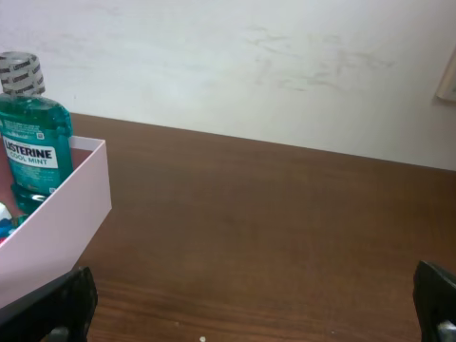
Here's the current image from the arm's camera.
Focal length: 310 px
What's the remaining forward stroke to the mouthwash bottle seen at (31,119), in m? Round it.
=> 0.20 m along the approach axis.
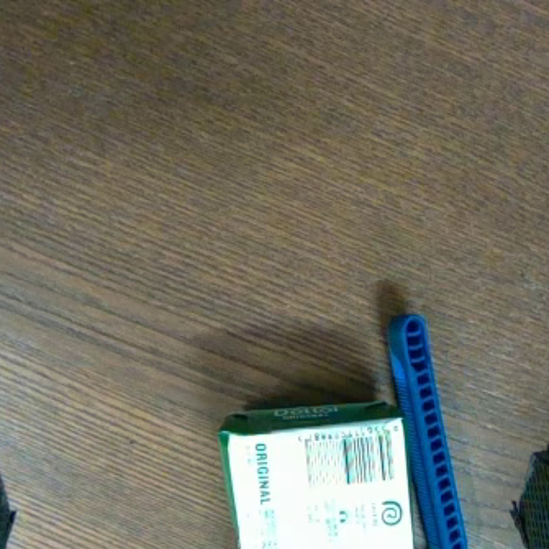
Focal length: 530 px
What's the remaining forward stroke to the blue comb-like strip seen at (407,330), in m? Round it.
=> 0.08 m along the approach axis.
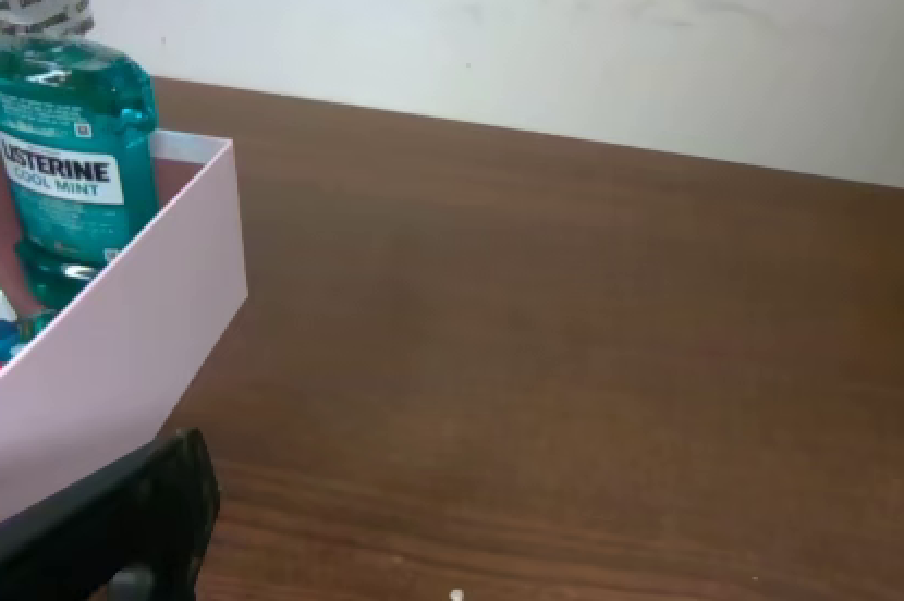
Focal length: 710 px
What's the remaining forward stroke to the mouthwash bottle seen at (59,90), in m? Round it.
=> 0.20 m along the approach axis.
